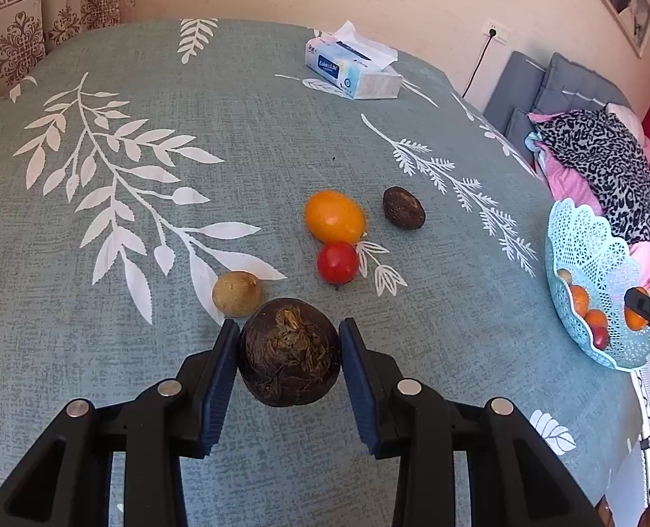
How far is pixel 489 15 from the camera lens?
992mm

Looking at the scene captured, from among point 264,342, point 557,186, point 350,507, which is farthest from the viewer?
point 557,186

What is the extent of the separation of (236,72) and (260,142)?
0.160m

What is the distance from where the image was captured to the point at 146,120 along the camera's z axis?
254mm

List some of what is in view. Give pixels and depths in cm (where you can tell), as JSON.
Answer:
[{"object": "red tomato", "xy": [336, 261], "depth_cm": 20.1}, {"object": "orange fruit", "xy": [334, 215], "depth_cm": 21.1}, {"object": "dark brown round fruit", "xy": [289, 352], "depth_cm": 10.8}, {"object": "small tan fruit", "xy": [236, 293], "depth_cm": 16.7}, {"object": "basket", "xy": [590, 267]}, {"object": "tissue box", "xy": [352, 66], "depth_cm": 35.7}]

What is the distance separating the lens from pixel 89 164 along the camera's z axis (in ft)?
0.672

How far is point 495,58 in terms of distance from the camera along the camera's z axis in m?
1.199

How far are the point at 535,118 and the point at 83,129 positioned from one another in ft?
5.833

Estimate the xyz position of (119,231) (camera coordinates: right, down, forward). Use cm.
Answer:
(-14.0, -2.1, 18.5)

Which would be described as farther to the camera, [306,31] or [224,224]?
[306,31]

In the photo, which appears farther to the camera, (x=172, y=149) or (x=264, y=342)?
(x=172, y=149)

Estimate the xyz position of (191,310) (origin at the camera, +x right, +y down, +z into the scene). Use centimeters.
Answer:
(-7.7, 2.8, 17.3)

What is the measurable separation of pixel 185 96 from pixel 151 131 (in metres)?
0.074

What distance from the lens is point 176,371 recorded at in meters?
0.149

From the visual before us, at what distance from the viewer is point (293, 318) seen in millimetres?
114

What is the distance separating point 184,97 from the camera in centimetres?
28.9

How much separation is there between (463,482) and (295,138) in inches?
12.74

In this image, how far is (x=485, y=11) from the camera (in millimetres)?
975
